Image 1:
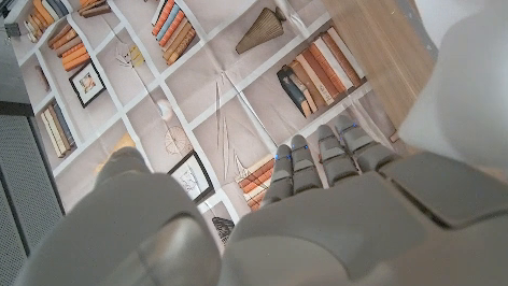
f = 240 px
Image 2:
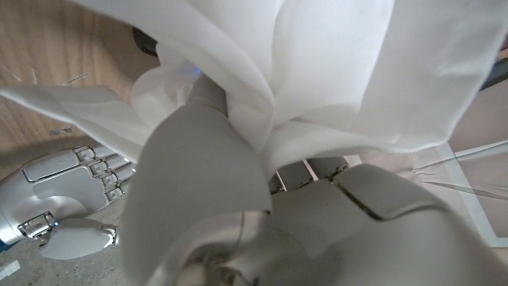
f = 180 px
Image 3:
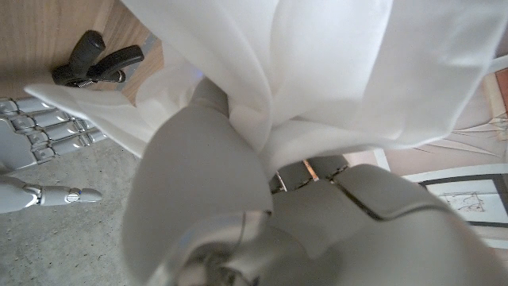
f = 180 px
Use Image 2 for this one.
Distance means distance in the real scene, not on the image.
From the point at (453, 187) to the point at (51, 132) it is 628 millimeters.
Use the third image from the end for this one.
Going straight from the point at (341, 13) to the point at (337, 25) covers 60 millimeters.
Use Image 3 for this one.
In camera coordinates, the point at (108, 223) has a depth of 665 millimeters.
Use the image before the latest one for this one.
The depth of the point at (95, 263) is 575 millimeters.
